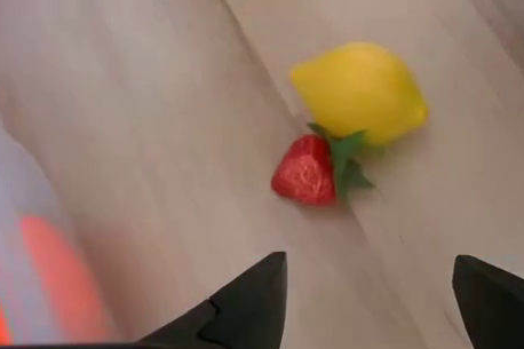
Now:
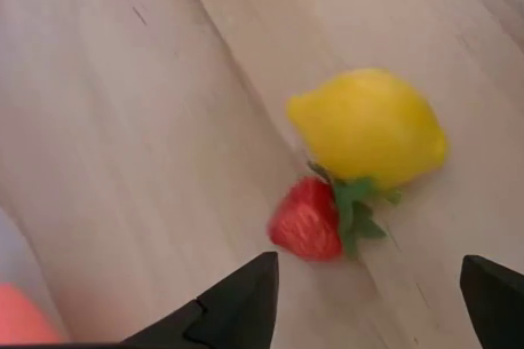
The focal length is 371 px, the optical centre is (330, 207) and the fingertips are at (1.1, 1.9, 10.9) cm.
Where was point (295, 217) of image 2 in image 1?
[298, 166]
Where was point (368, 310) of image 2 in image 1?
[360, 256]
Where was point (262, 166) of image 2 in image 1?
[266, 125]
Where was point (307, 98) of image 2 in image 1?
[308, 65]
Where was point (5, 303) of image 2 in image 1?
[40, 233]
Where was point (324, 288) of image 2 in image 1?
[320, 233]
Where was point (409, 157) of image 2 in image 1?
[395, 119]
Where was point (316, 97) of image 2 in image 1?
[316, 64]
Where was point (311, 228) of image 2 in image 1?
[311, 175]
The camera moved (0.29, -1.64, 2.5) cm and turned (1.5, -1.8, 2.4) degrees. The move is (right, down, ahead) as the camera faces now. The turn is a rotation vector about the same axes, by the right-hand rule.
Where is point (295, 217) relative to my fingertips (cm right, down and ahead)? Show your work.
Same point in image 1: (298, 166)
Lens distortion: small
Without the rotation = (298, 166) rotated by (-1.5, 1.8, -2.4) degrees = (308, 177)
Disparity in y = 177 − 217 = -40 px
Pixels from centre = 177 − 207 = -30 px
Depth = (focal length × move down − pixels from centre × move ahead) / disparity = (371 × (-1.64) − (-30) × 2.5) / (-40) = (-608.44 − (-75)) / (-40) = -533.44 / (-40) = 13.3 cm
Right of the camera = (x − centre x) × depth / focal length = (295 − 330) × 13.3 / 371 = -1.3 cm
Down from the camera = (y − centre y) × depth / focal length = (217 − 207) × 13.3 / 371 = 0.4 cm
From the fingertips = (right, down, depth) − fingertips = (-1.3, 0.4, 13.3) − (1.1, 1.9, 10.9) = (-2.4, -1.5, 2.4) cm
Is that point where the fingertips would close? no
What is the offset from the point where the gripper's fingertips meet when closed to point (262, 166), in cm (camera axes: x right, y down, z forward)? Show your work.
Same point in image 1: (266, 125)
Lens distortion: small
Without the rotation = (266, 125) rotated by (-1.5, 1.8, -2.4) degrees = (275, 138)
Disparity in y = 138 − 166 = -28 px
Pixels from centre = 138 − 207 = -69 px
Depth = (focal length × move down − pixels from centre × move ahead) / disparity = (371 × (-1.64) − (-69) × 2.5) / (-28) = (-608.44 − (-172.5)) / (-28) = -435.94 / (-28) = 15.6 cm
Right of the camera = (x − centre x) × depth / focal length = (262 − 330) × 15.6 / 371 = -2.9 cm
Down from the camera = (y − centre y) × depth / focal length = (166 − 207) × 15.6 / 371 = -1.7 cm
From the fingertips = (right, down, depth) − fingertips = (-2.9, -1.7, 15.6) − (1.1, 1.9, 10.9) = (-4.0, -3.6, 4.7) cm
Is that point where the fingertips would close? no
